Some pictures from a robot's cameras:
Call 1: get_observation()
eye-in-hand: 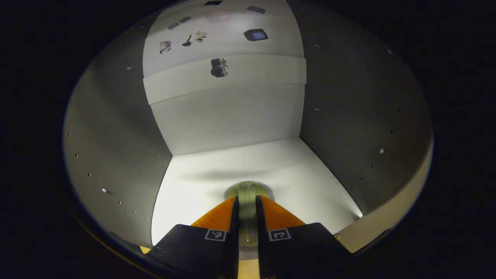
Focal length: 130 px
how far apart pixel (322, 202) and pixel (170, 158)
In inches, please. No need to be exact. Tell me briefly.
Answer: Straight-line distance, pixel (322, 202) to pixel (170, 158): 15 inches.
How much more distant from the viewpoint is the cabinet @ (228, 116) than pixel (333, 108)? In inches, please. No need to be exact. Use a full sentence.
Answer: Relative to pixel (333, 108), the cabinet @ (228, 116) is further back by 4 inches.
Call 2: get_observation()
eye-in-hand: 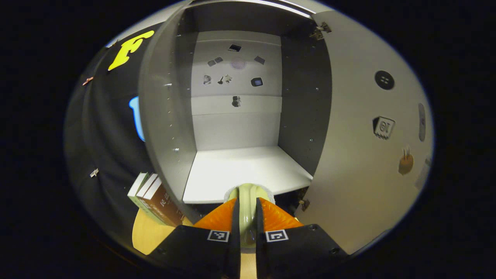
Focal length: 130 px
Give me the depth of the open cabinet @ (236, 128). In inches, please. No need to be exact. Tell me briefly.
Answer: The scene depth at the open cabinet @ (236, 128) is 20 inches.
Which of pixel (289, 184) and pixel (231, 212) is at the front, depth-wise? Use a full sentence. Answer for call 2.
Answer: From the camera's viewpoint, the closer of pixel (289, 184) and pixel (231, 212) is pixel (231, 212).
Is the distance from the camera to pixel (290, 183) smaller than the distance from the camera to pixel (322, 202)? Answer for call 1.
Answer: no
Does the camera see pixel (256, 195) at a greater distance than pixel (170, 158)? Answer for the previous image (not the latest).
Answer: no
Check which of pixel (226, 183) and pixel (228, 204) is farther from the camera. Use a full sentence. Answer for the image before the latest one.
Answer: Between pixel (228, 204) and pixel (226, 183), the one that lies farther from the camera is pixel (226, 183).
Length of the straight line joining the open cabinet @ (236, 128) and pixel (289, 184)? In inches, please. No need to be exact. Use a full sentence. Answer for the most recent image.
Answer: Measured point to point, the open cabinet @ (236, 128) and pixel (289, 184) are 13 inches apart.
